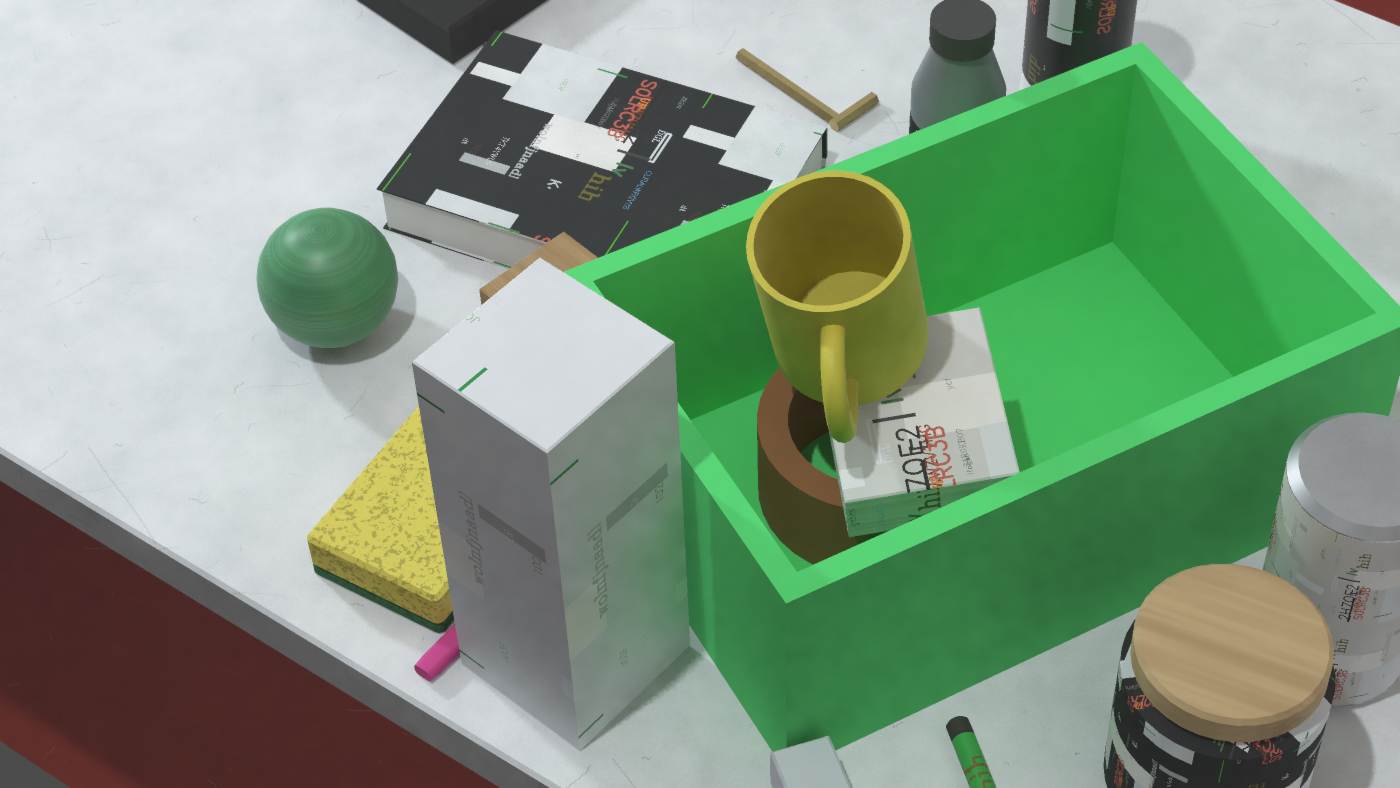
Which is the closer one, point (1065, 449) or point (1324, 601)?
point (1324, 601)

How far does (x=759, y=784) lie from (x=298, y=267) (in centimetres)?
32.8

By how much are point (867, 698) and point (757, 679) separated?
0.153 ft

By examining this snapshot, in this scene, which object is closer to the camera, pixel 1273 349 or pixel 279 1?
pixel 1273 349

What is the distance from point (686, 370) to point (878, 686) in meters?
0.19

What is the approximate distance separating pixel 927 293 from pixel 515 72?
0.835 ft

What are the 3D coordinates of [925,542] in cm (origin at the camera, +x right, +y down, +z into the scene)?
(8.8, 5.8, 103.1)

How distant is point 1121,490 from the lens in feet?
3.53

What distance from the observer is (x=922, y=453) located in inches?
43.60

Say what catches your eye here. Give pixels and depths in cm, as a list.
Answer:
- mug (834, 263): 114.6 cm
- box (558, 497): 98.6 cm

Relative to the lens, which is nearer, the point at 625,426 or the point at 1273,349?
the point at 625,426

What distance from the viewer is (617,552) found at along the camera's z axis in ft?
3.44

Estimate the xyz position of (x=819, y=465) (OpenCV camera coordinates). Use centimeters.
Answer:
(5.5, 3.3, 120.7)

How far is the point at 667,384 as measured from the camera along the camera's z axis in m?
1.01

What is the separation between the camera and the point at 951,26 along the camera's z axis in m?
1.20

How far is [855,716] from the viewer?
3.601ft

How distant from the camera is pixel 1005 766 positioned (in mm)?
1102

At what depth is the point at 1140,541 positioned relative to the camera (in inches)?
43.84
